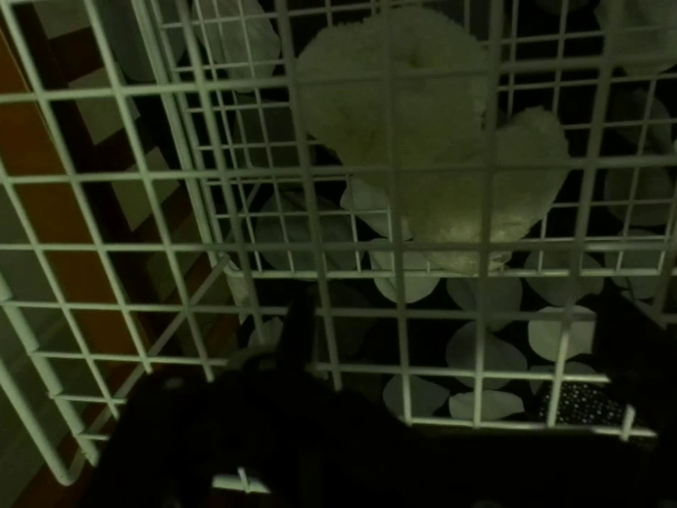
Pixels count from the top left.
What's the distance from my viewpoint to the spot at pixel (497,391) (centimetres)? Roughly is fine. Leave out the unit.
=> 65
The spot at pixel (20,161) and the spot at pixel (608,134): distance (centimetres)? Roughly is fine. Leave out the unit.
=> 52
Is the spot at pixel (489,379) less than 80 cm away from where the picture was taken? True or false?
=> true
